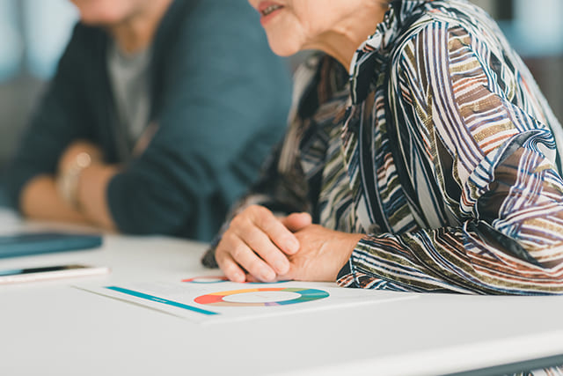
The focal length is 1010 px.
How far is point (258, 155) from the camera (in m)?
1.83
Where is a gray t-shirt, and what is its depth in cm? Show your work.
Pixel: (130, 89)
Edge pixels: (114, 41), (134, 144)
Apparent size = √((134 − 114)² + (144 − 41)²) = 105 px
Real size ≈ 20.4 cm
Depth = focal length × real size ÷ apparent size = 1010 × 20.4 ÷ 105 = 196.2 cm
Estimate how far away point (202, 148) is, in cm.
167.2
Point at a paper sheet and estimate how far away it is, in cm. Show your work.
Pixel: (238, 298)
Edge pixels: (77, 287), (415, 295)
Apparent size = √((415 − 77)² + (295 − 287)²) = 338 px
Real size ≈ 32.8 cm
Depth = focal length × real size ÷ apparent size = 1010 × 32.8 ÷ 338 = 98.0 cm
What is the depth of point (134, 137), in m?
1.97
